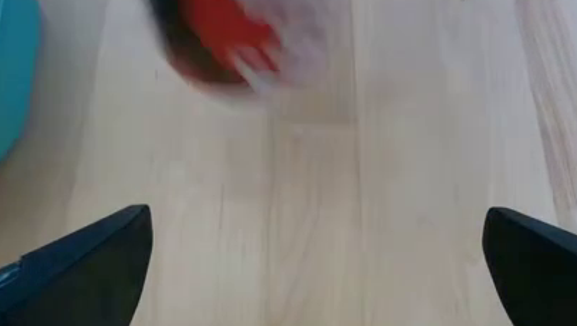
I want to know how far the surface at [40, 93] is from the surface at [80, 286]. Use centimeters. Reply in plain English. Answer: Between the surface at [40, 93] and the surface at [80, 286], the distance is 19.8 centimeters.
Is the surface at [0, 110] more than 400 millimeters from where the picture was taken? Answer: no
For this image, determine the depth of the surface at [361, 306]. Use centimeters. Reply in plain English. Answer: The range from the camera to the surface at [361, 306] is 21.0 centimeters.
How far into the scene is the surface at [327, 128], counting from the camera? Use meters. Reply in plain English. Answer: The camera sees the surface at [327, 128] at a depth of 0.238 meters.
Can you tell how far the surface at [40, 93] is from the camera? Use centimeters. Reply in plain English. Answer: Measured from the camera, the surface at [40, 93] is 23.7 centimeters away.
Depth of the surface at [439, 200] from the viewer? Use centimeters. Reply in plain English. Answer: Looking through the camera, the surface at [439, 200] is about 22.9 centimeters away.
